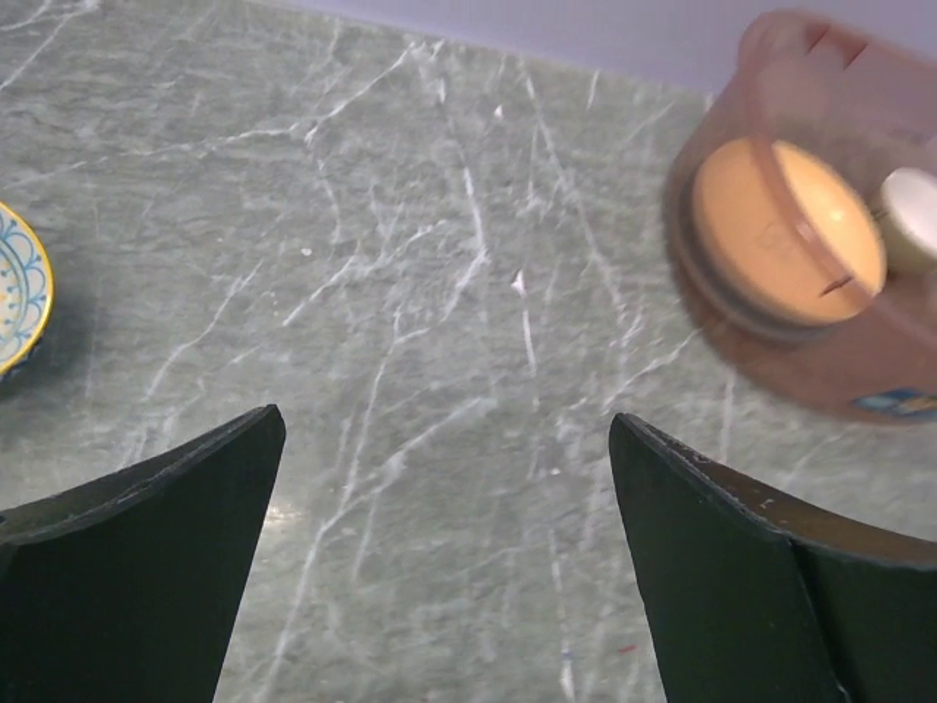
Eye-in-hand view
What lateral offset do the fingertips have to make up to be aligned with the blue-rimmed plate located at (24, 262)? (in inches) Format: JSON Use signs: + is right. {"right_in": -9.7}
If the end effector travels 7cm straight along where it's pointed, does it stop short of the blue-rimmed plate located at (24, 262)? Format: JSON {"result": true}
